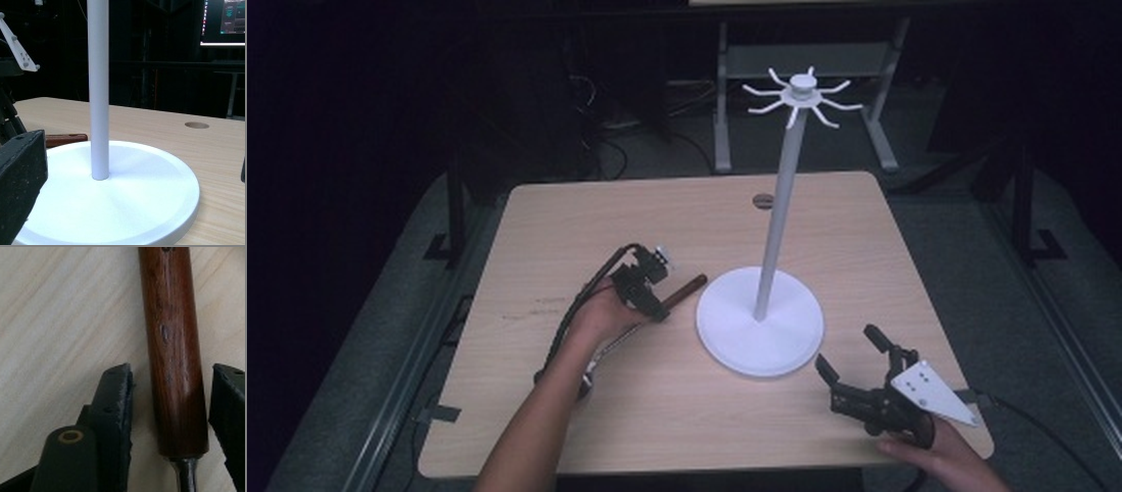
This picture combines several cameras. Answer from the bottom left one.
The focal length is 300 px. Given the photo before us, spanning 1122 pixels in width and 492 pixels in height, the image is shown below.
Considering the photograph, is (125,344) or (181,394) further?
(125,344)

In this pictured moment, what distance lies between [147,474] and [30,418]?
0.050m

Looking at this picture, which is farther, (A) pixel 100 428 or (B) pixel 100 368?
(B) pixel 100 368

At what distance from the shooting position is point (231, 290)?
0.115 meters

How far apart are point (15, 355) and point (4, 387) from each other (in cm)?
1.3

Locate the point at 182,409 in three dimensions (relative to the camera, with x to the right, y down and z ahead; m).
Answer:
(0.018, 0.012, 0.087)

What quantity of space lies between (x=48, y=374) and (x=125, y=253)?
0.057 metres

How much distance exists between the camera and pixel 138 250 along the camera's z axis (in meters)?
0.110

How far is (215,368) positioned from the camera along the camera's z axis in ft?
0.295

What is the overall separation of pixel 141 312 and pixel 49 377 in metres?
0.044

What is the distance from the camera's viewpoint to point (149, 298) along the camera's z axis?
0.105 metres

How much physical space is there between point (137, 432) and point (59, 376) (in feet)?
0.123

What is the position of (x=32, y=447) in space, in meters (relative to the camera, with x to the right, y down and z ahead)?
(-0.035, 0.030, 0.119)

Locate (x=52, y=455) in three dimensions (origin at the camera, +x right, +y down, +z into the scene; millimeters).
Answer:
(-14, 18, 63)

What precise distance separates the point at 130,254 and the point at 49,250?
0.033m

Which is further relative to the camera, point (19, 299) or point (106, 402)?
point (19, 299)

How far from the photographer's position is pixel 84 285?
11.9 cm

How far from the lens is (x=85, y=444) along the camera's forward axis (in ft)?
0.217

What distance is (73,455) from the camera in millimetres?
63

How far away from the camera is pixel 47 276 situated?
12.1 centimetres

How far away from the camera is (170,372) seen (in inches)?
3.57
